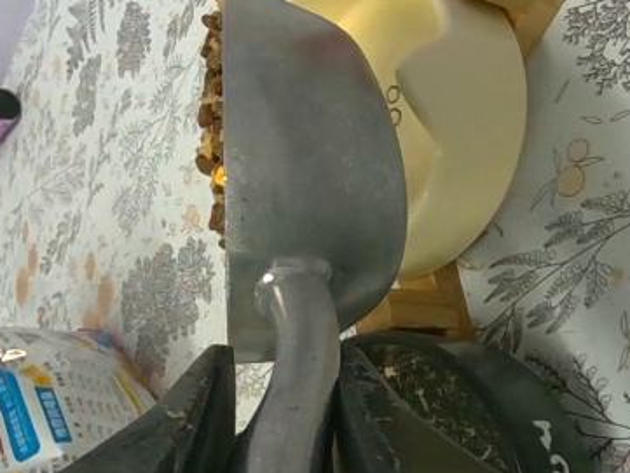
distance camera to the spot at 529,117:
28.8 centimetres
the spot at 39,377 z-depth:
40.4 centimetres
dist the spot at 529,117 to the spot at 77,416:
27.2 centimetres
